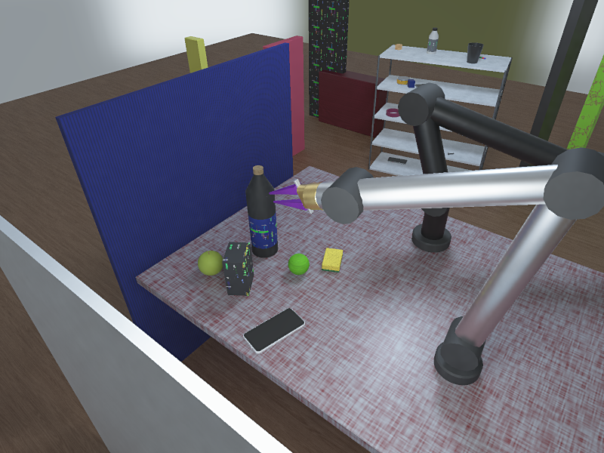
which farther the ball at x=298, y=263 vs point x=529, y=426	The ball at x=298, y=263.
depth at point x=189, y=277	133 centimeters.
range the phone at x=273, y=330 to point x=189, y=94	79 centimeters.
camera-to-bottle at x=261, y=214 distance	130 centimeters.
point x=67, y=142 distance from viewpoint	113 centimeters.
camera-to-sponge at x=332, y=260 distance	135 centimeters.
